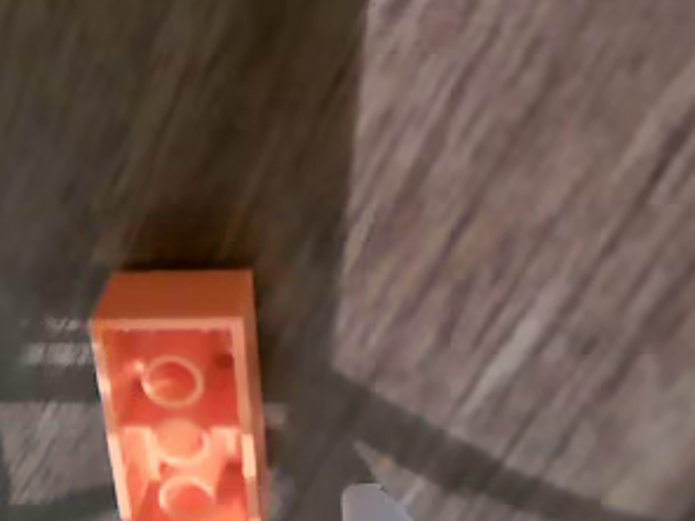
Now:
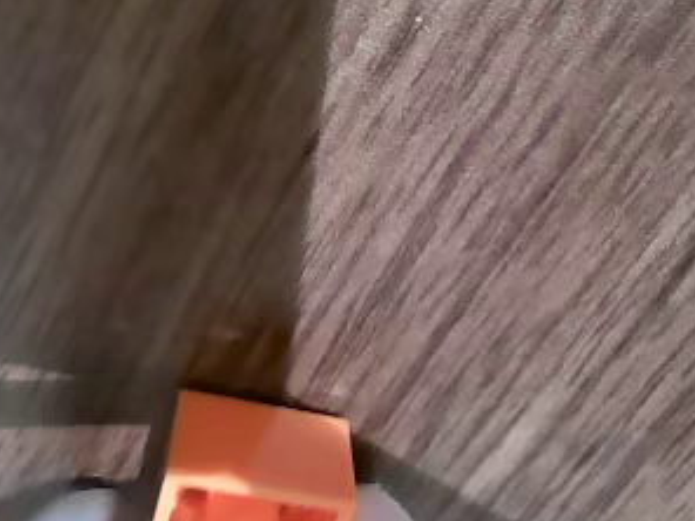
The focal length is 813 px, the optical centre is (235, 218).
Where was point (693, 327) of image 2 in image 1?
[671, 226]
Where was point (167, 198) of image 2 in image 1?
[227, 122]
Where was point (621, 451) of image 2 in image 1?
[618, 343]
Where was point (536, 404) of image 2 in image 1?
[539, 298]
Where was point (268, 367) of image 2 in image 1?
[311, 266]
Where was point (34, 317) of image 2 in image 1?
[123, 224]
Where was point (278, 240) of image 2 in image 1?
[315, 155]
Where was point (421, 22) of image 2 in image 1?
out of view
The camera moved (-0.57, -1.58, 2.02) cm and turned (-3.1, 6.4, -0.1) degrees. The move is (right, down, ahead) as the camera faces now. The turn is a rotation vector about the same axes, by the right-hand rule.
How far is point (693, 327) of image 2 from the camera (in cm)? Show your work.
In image 1: (671, 226)
Lens distortion: small
Without the rotation = (671, 226) rotated by (3.1, -6.4, 0.1) degrees = (561, 183)
Disparity in y = 183 - 327 = -144 px
Pixels from centre = 183 - 218 = -35 px
Depth = (focal length * move down - pixels from centre * move ahead) / disparity = (813 * (-1.58) - (-35) * 2.02) / (-144) = (-1284.54 - (-70.7)) / (-144) = -1213.84 / (-144) = 8.4 cm
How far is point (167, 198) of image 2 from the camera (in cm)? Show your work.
In image 1: (227, 122)
Lens distortion: small
Without the rotation = (227, 122) rotated by (3.1, -6.4, 0.1) degrees = (135, 76)
Disparity in y = 76 - 198 = -122 px
Pixels from centre = 76 - 218 = -142 px
Depth = (focal length * move down - pixels from centre * move ahead) / disparity = (813 * (-1.58) - (-142) * 2.02) / (-122) = (-1284.54 - (-286.84)) / (-122) = -997.7 / (-122) = 8.2 cm
